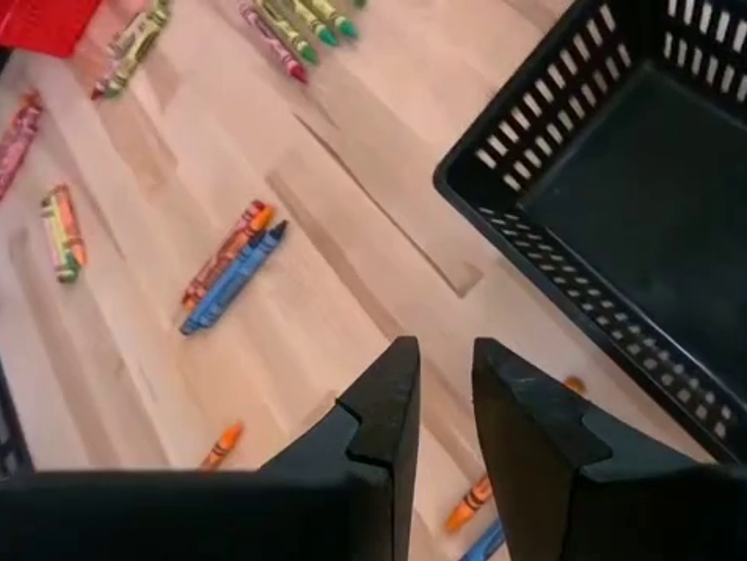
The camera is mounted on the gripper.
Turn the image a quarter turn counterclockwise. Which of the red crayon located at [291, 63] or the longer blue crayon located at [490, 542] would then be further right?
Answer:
the longer blue crayon
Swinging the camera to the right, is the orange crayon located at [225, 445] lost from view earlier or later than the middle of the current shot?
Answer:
earlier
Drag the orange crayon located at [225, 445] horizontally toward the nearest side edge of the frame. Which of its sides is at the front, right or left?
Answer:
left
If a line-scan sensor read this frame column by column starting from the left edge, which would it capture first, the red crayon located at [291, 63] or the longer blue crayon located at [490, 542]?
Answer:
the red crayon
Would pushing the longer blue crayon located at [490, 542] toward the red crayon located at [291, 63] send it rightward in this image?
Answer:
no
